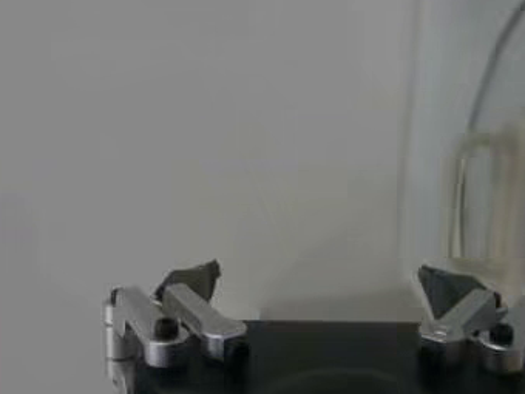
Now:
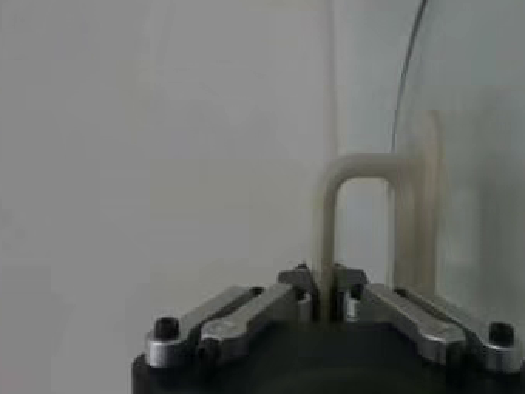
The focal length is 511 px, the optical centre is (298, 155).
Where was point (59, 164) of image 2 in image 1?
[163, 126]
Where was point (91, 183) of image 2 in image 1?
[189, 142]
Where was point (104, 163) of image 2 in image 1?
[200, 126]
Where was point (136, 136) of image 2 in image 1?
[228, 106]
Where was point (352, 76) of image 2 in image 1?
[414, 65]
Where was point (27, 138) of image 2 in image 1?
[138, 102]
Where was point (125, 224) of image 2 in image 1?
[215, 178]
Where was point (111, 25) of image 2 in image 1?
[212, 11]
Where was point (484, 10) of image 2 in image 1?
out of view
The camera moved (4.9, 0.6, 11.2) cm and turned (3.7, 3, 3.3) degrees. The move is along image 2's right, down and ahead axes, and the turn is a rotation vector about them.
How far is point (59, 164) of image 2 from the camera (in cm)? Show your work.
In image 1: (163, 126)
Lens distortion: small
Without the rotation = (163, 126) rotated by (-3.7, -3, -3.3) degrees = (134, 168)
Parallax in x = 134 - 59 = 75 px
Pixels from centre = 134 - 298 = -164 px
Depth = (focal length × move right - pixels from centre × move ahead) / parallax = (511 × 4.9 - (-164) × 11.2) / 75 = (2503.9 - (-1836.8)) / 75 = 4340.7 / 75 = 57.9 cm
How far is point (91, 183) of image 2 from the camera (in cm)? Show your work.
In image 1: (189, 142)
Lens distortion: small
Without the rotation = (189, 142) rotated by (-3.7, -3, -3.3) degrees = (161, 182)
Parallax in x = 161 - 91 = 70 px
Pixels from centre = 161 - 298 = -137 px
Depth = (focal length × move right - pixels from centre × move ahead) / parallax = (511 × 4.9 - (-137) × 11.2) / 70 = (2503.9 - (-1534.4)) / 70 = 4038.3 / 70 = 57.7 cm
